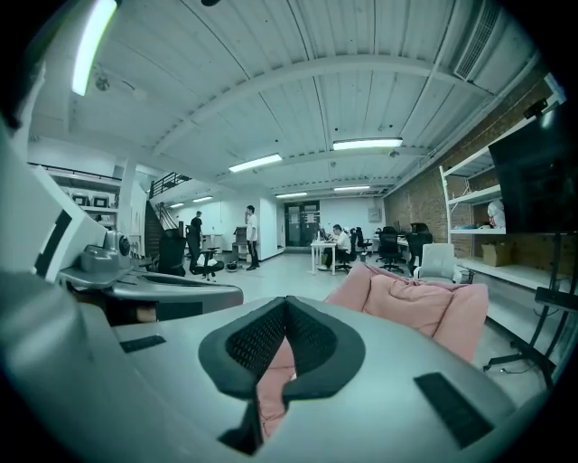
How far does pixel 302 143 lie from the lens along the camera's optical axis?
8.482ft

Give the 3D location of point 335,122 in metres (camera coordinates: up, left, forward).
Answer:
(1.832, -0.797, 1.927)

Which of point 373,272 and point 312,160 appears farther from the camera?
point 312,160

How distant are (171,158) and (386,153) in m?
5.01

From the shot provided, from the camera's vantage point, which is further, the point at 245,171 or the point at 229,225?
the point at 229,225

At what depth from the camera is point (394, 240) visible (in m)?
3.15

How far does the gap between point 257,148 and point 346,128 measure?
186.0 centimetres

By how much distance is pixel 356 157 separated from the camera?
307.4cm

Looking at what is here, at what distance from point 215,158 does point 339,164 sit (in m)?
3.28

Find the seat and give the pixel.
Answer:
[424,304]

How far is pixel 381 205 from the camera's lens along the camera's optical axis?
16.033 ft

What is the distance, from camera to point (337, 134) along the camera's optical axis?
7.330ft

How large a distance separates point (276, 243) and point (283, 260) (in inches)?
37.92

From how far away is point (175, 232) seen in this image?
1795mm

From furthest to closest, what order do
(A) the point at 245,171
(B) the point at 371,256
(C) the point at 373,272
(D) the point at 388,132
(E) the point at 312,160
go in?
1. (B) the point at 371,256
2. (A) the point at 245,171
3. (E) the point at 312,160
4. (D) the point at 388,132
5. (C) the point at 373,272

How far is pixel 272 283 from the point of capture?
2792mm

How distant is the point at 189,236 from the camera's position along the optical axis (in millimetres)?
1982

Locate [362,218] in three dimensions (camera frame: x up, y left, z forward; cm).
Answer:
(42.4, -292.5, 503.5)
